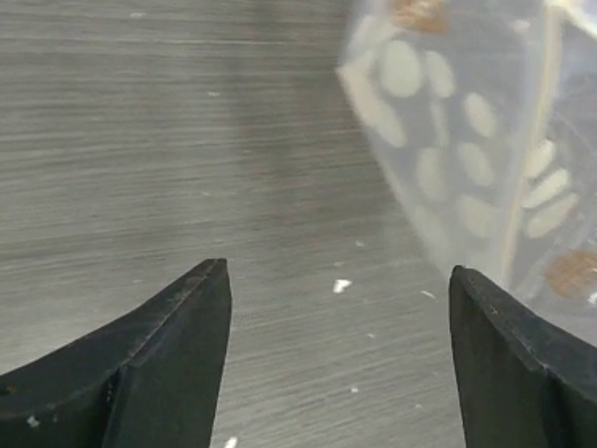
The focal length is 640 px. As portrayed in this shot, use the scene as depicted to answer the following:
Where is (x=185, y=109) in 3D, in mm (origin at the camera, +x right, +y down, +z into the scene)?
(-58, -60, 332)

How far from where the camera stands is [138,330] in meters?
0.101

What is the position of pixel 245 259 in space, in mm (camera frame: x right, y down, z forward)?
(-28, 19, 347)

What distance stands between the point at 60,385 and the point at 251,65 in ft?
0.952

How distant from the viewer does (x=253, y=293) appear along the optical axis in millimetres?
349

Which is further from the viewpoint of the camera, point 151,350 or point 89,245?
point 89,245

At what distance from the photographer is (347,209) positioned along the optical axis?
0.375m

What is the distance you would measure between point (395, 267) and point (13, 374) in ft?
1.049

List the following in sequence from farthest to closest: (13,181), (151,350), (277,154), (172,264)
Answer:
(277,154)
(172,264)
(13,181)
(151,350)

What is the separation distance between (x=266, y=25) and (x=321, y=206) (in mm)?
106

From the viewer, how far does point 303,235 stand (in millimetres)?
362

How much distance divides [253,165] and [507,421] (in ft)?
0.880

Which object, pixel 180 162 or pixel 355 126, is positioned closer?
pixel 180 162

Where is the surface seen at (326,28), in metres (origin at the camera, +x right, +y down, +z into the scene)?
(0.016, -0.115, 0.368)

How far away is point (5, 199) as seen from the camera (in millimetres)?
296

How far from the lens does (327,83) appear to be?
369mm

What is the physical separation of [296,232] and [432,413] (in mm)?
151

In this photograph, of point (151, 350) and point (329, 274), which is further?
point (329, 274)

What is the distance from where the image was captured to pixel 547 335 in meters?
0.096

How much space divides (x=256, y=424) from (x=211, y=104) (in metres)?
0.174

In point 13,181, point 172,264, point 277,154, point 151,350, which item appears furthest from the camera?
point 277,154

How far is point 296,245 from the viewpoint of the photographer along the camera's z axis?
361 millimetres

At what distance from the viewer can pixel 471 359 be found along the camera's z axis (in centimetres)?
12.0
